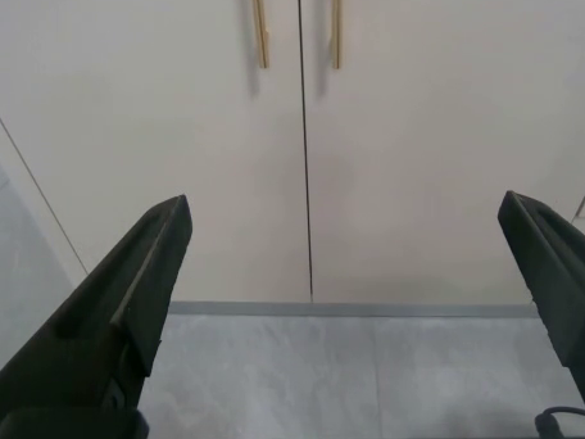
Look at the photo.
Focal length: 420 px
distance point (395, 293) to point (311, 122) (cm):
36.0
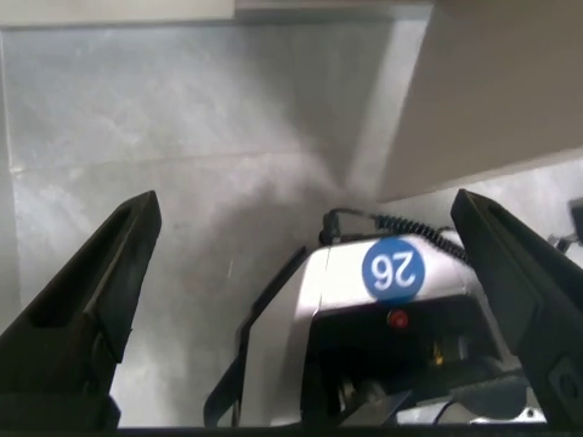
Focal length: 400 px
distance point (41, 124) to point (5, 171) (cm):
10.8
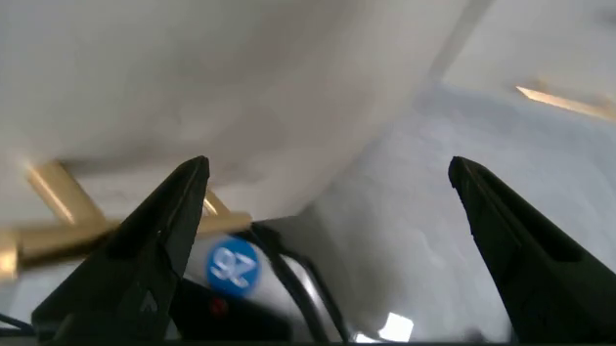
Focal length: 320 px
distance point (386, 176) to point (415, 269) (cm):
23.0
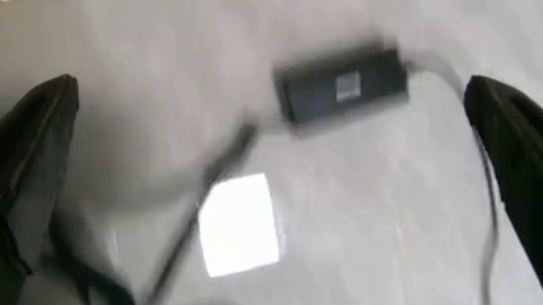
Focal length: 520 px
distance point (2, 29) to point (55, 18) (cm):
8.0
